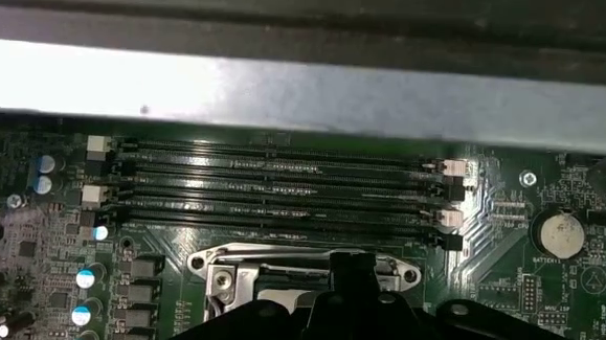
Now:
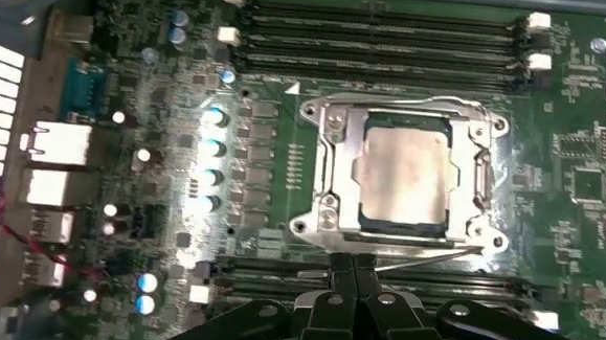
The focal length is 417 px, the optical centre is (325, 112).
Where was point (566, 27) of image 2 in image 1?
[493, 157]
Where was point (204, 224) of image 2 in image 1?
out of view
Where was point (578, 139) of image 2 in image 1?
[498, 288]
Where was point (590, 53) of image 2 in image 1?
[518, 188]
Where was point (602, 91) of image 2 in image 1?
[528, 232]
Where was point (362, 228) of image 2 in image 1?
out of view
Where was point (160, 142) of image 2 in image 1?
[31, 302]
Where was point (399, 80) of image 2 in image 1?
[298, 227]
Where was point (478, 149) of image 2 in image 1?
hidden
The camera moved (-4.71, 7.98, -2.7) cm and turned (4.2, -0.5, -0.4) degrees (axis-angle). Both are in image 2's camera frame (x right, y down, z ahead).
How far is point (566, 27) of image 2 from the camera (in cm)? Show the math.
In image 1: (493, 157)
Lens distortion: small
Corrected for the turn = (493, 157) rotated by (-4.2, 0.5, 0.4) degrees = (499, 190)
Parallax in y = 190 − 27 = 163 px
Pixels from centre = 190 − 112 = 78 px
Depth = (focal length × move down − pixels from centre × move ahead) / parallax = (417 × 7.98 − 78 × (-2.7)) / 163 = (3327.66 − (-210.6)) / 163 = 3538.26 / 163 = 21.7 cm
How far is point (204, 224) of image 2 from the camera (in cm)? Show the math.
In image 1: out of view, so can't triangulate
Depth by eye ≈ 19.4 cm
